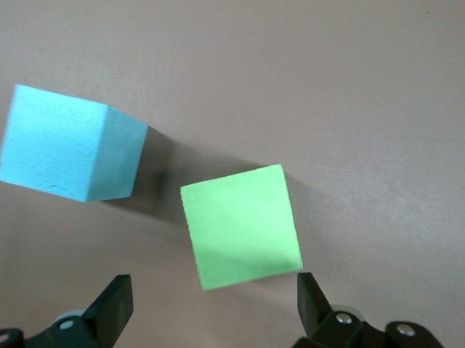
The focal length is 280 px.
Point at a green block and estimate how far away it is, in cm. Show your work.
Position in the image: (240, 213)
Edges: (230, 176), (253, 279)
Size in the image = √((253 - 230)² + (279 - 176)²) = 106 px
Actual size ≈ 5.9 cm
Distance = focal length · actual size / size in the image = 280 · 5.9 / 106 = 15.6 cm
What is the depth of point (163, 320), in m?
0.224
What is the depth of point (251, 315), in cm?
21.9
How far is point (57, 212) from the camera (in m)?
0.231
